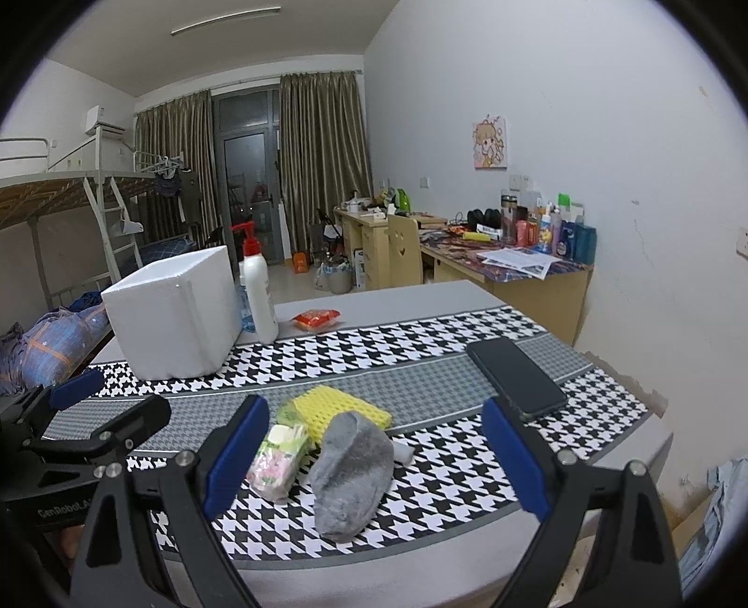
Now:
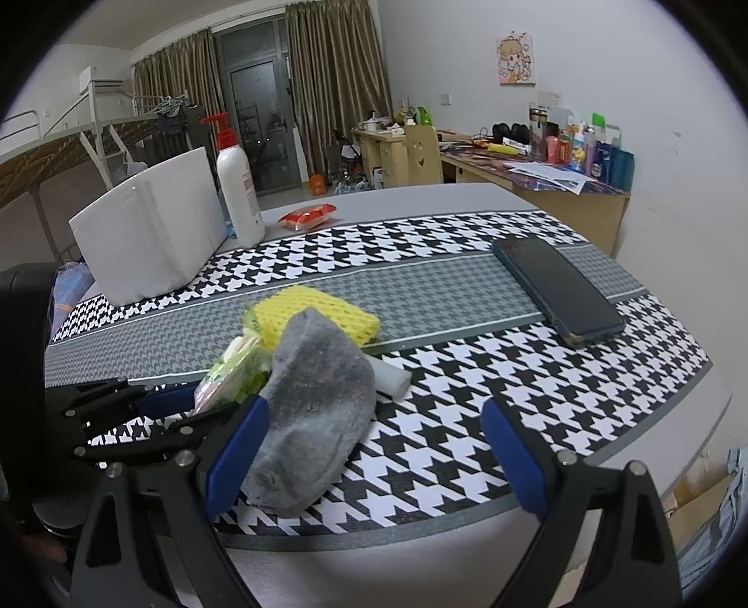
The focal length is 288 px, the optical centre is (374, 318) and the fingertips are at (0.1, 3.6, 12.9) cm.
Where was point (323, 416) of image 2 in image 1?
[364, 476]
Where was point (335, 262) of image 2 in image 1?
[346, 364]
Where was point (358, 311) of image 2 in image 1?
[375, 408]
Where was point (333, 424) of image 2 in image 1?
[371, 481]
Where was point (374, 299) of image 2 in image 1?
[381, 396]
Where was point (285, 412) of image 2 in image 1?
[342, 475]
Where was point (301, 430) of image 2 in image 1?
[351, 486]
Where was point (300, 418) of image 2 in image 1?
[350, 478]
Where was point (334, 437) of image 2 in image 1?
[373, 489]
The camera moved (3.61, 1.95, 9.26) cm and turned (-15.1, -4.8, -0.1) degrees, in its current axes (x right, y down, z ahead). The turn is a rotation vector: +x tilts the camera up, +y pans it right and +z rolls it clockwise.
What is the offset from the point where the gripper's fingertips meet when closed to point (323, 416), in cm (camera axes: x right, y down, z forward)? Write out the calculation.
In image 1: (364, 476)
Lens distortion: significant, but it mostly cancels in the depth
Without the rotation = (364, 476) rotated by (15.1, 4.8, 0.1) degrees = (388, 388)
Parallax in x = 388 − 323 = 65 px
Pixels from centre = 388 − 374 = 14 px
Depth = (focal length × move right − pixels from centre × move ahead) / parallax = (288 × 3.61 − 14 × 9.26) / 65 = (1039.68 − 129.64) / 65 = 910.04 / 65 = 14.0 cm
Right of the camera ≈ -2.6 cm
Down from the camera ≈ 5.0 cm
From the fingertips = (right, down, depth) − fingertips = (-2.6, 5.0, 14.0) − (0.1, 3.6, 12.9) = (-2.7, 1.4, 1.1) cm
If I closed now, would that point be between the fingertips? maybe
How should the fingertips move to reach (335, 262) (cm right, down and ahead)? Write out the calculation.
In image 1: (346, 364)
Lens distortion: small
Without the rotation = (346, 364) rotated by (15.1, 4.8, 0.1) degrees = (370, 287)
Parallax in x = 370 − 335 = 35 px
Pixels from centre = 370 − 374 = -4 px
Depth = (focal length × move right − pixels from centre × move ahead) / parallax = (288 × 3.61 − (-4) × 9.26) / 35 = (1039.68 − (-37.04)) / 35 = 1076.72 / 35 = 30.8 cm
Right of the camera ≈ -4.2 cm
Down from the camera ≈ -6.2 cm
From the fingertips = (right, down, depth) − fingertips = (-4.2, -6.2, 30.8) − (0.1, 3.6, 12.9) = (-4.3, -9.8, 17.9) cm
If I closed now, would that point be between the fingertips? no
